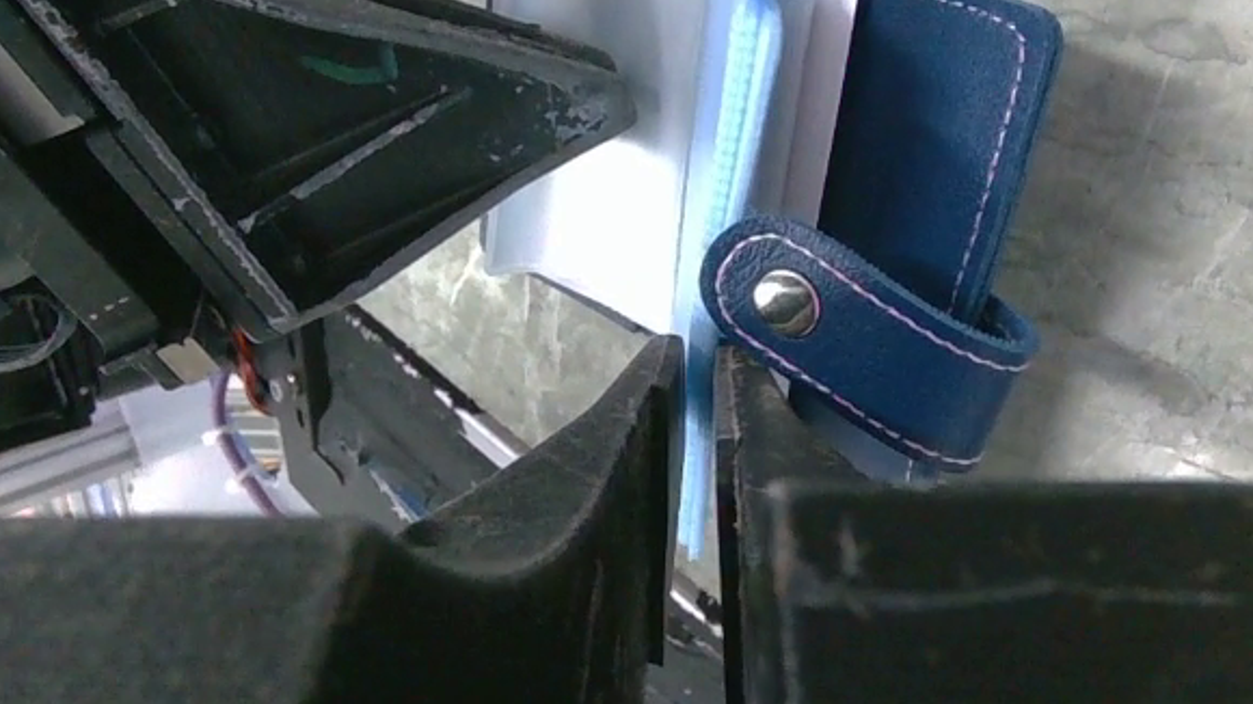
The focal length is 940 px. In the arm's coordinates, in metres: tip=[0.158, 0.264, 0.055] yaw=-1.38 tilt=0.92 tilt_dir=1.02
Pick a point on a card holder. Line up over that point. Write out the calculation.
Card holder: pixel (901, 353)
Spot straight below the gripper: (877, 286)
Gap right in the picture ≈ 0.036 m
Gap up in the picture ≈ 0.011 m (measured in the arm's xy plane; from this camera angle, the point appears below the landing spot)
Picture right, in the arm's axes = (cos(yaw), sin(yaw)) = (cos(-1.38), sin(-1.38)) = (0.190, -0.982)
Picture up, in the arm's axes = (-sin(yaw), cos(yaw)) = (0.982, 0.190)
Move = gap right × picture right + gap up × picture up = 0.036 × (0.190, -0.982) + 0.011 × (0.982, 0.190) = (0.018, -0.033) m
Target = tip + move = (0.158, 0.264) + (0.018, -0.033) = (0.176, 0.231) m
Distance to move = √(0.018² + (-0.033)²) = 0.038 m
Lined up before the move (within 0.02 m)? 0.038 ≥ 0.02, so no
